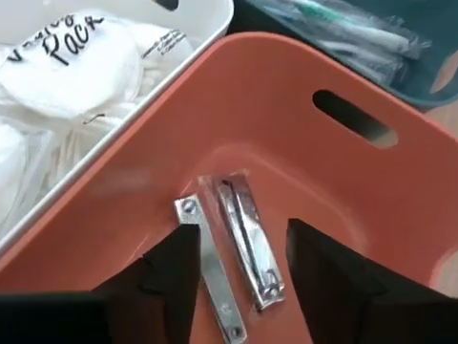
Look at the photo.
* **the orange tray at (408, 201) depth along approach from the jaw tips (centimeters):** 5
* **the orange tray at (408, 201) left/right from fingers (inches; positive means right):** 4
